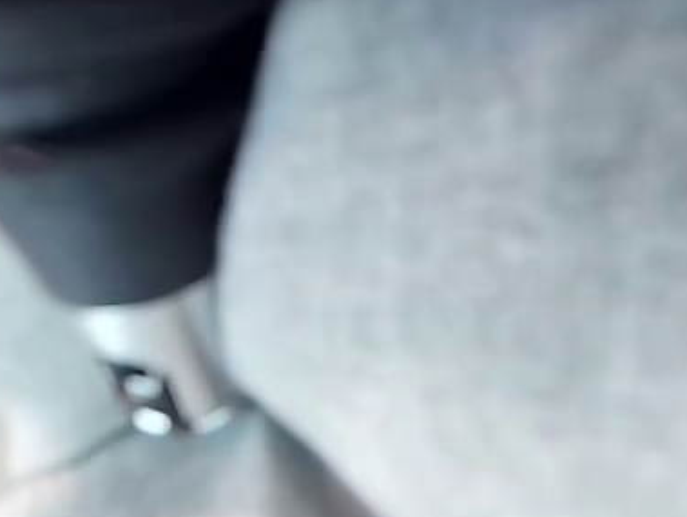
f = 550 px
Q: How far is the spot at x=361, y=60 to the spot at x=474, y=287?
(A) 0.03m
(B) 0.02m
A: (A) 0.03m
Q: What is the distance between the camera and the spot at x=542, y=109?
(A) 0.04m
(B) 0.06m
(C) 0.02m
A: (B) 0.06m
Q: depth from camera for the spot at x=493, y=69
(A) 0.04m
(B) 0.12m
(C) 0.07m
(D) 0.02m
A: (C) 0.07m
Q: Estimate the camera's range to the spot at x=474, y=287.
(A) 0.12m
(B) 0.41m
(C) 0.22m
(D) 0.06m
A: (D) 0.06m
